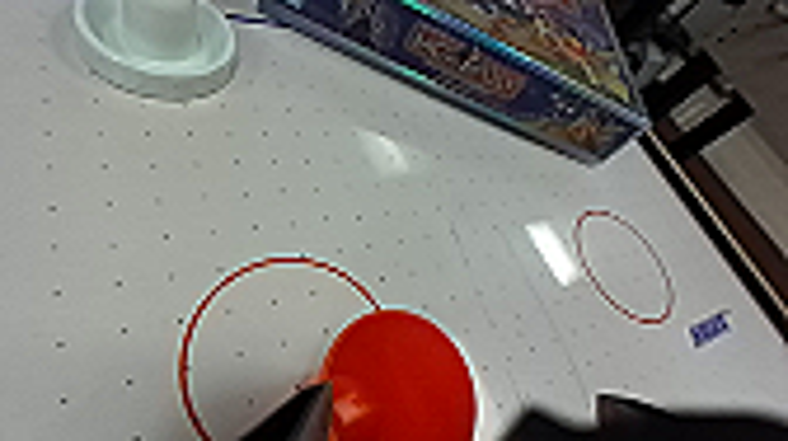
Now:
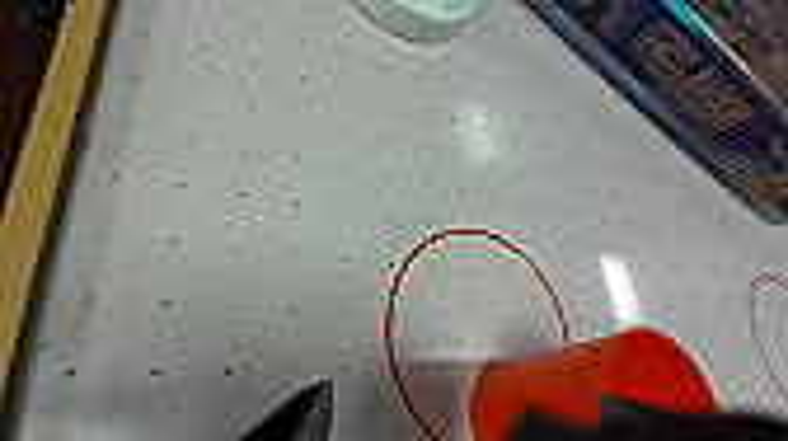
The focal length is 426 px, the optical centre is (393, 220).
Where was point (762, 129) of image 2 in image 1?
[538, 89]
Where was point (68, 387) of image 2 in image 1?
out of view
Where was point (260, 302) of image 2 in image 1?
[23, 404]
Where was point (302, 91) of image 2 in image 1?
[50, 181]
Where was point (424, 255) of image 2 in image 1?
[217, 300]
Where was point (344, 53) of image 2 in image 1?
[100, 133]
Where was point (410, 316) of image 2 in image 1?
[207, 363]
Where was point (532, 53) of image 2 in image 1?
[317, 78]
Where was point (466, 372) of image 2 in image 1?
[280, 397]
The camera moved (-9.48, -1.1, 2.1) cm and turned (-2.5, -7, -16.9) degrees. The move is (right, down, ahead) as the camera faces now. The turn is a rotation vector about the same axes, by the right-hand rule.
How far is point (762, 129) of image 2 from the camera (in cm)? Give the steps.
In image 1: (538, 89)
Lens distortion: small
With the camera's turn undone = (538, 89) rotated by (2.5, 7, 16.9) degrees = (638, 120)
Parallax in x = 638 - 762 = -124 px
Pixels from centre = 638 - 393 = 245 px
Depth = (focal length · move right - pixels from centre · move ahead) / parallax = (426 · (-9.48) - 245 · 2.1) / (-124) = (-4038.48 - 514.5) / (-124) = -4552.98 / (-124) = 36.7 cm
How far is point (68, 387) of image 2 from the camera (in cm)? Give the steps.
In image 1: out of view, so can't triangulate
Depth ≈ 14.8 cm
